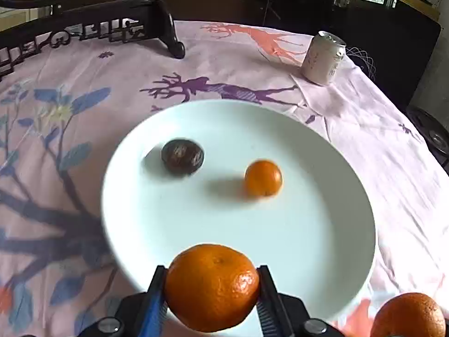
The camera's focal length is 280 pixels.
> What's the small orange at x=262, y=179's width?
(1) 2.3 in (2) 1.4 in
2
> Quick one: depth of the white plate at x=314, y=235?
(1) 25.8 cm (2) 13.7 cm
1
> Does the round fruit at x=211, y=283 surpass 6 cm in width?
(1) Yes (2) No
2
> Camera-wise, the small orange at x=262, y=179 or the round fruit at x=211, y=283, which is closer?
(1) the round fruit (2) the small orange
1
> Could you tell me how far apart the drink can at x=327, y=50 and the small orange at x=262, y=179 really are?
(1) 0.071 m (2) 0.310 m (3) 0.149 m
2
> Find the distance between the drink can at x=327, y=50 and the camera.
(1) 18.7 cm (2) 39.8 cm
2
